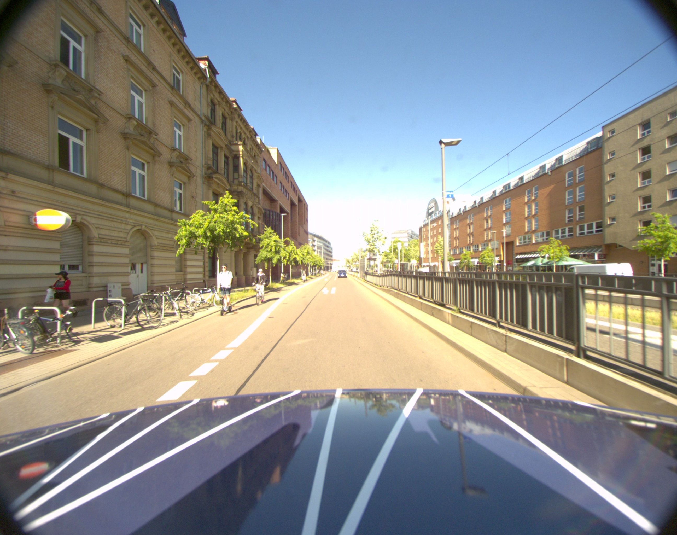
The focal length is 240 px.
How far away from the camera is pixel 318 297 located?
15.0 meters

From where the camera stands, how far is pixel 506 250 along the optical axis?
42163 mm

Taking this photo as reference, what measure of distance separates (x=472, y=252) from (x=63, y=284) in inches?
2423

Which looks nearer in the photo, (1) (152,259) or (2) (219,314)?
(2) (219,314)

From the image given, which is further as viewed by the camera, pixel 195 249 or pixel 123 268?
pixel 195 249

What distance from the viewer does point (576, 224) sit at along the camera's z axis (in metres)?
34.6

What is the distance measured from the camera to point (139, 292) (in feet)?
41.4

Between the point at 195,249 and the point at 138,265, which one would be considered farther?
the point at 195,249

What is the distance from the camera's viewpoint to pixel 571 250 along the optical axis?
1400 inches

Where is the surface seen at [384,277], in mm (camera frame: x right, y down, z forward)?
(2822, 480, 14908)

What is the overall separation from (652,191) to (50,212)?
47.6 meters

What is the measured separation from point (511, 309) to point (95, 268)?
14310 mm

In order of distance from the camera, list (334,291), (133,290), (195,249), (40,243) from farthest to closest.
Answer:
1. (334,291)
2. (195,249)
3. (133,290)
4. (40,243)

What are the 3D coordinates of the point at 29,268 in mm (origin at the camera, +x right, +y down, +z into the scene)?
(-10215, -67, 7815)

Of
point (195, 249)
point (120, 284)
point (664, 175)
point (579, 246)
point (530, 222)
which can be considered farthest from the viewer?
point (530, 222)

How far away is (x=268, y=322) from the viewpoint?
8.04 meters

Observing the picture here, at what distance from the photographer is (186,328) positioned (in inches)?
303

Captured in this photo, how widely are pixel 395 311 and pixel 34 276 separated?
12496 millimetres

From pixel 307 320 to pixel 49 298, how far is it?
8069 mm

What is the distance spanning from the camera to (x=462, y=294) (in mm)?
5382

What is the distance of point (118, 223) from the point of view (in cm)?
1091

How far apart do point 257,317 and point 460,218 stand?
72.8 m

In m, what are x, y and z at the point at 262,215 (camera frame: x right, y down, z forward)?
(-9.88, -6.96, 30.37)
